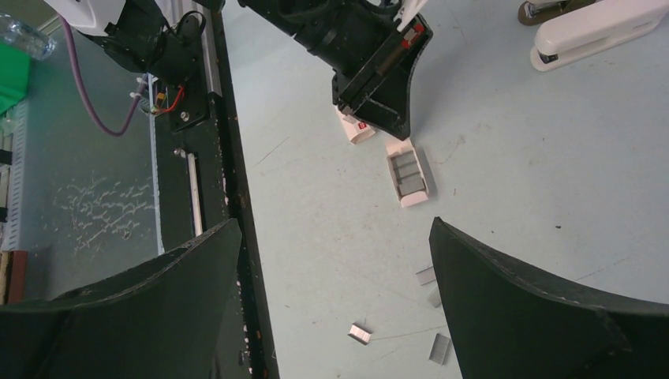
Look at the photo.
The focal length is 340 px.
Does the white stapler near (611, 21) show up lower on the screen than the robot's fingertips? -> no
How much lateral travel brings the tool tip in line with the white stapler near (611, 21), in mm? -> 240 to the right
